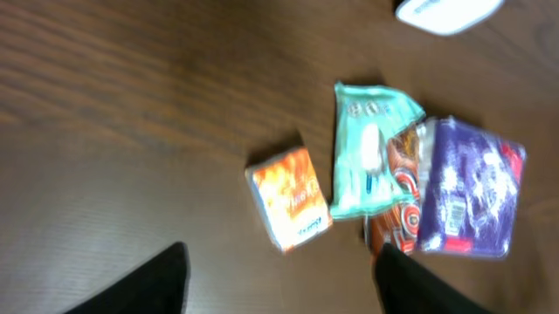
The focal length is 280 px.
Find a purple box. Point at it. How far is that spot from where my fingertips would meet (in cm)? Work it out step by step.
Where the fingertips would meet: pixel (279, 257), depth ≈ 9.5 cm
Purple box: pixel (466, 223), depth ≈ 27.1 cm
Ahead = object depth - fingertip depth = 27.1 - 9.5 = 17.6 cm
Right of the fingertips ≈ 17.9 cm
Down from the fingertips ≈ 3.0 cm
Total distance = sqrt(ahead^2 + right^2 + down^2) = sqrt(17.6^2 + 17.9^2 + 3.0^2) = 25.3 cm
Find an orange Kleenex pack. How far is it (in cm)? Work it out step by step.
Position in the image: (282, 178)
Edges: (274, 157), (307, 240)
Span in pixels = sqrt((307 - 274)^2 + (240 - 157)^2) = 89 px
True span ≈ 7.6 cm
Depth = focal length * true span / span in pixels = 280 * 7.6 / 89 = 23.9 cm
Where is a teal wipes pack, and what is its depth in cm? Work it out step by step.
Position in the image: (379, 110)
Edges: (375, 213), (380, 86)
Span in pixels = sqrt((380 - 375)^2 + (213 - 86)^2) = 127 px
True span ≈ 11.7 cm
Depth = focal length * true span / span in pixels = 280 * 11.7 / 127 = 25.8 cm
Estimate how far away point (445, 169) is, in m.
0.266
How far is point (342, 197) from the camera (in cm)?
25.9
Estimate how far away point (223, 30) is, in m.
0.231
